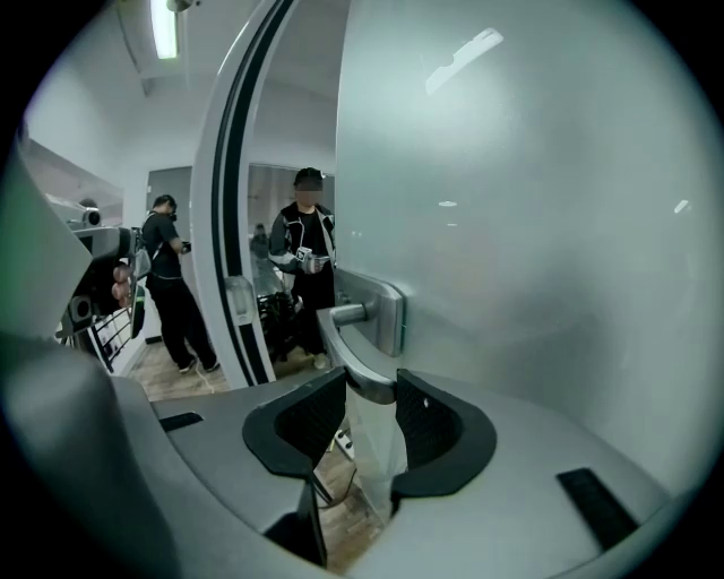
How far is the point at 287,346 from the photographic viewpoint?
4.720ft

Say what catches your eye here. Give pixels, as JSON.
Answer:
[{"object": "handle", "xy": [359, 372]}]

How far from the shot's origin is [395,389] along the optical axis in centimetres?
9.1
